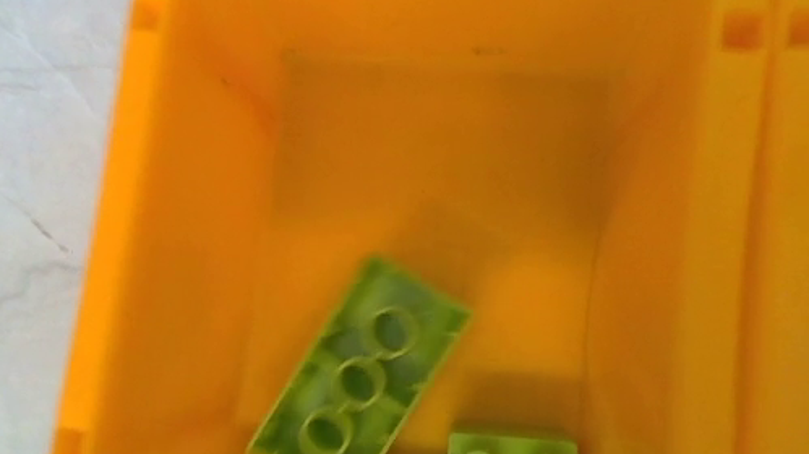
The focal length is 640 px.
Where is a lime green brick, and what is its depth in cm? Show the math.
Location: (342, 407)
Opposite edges: (306, 355), (405, 417)
Size in pixels = √((405 - 306)² + (417 - 355)²) = 117 px
Real size ≈ 3.1 cm
Distance = focal length × real size / size in pixels = 640 × 3.1 / 117 = 17.0 cm
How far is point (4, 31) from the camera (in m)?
0.233
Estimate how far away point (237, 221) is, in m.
0.174
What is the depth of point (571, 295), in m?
0.176
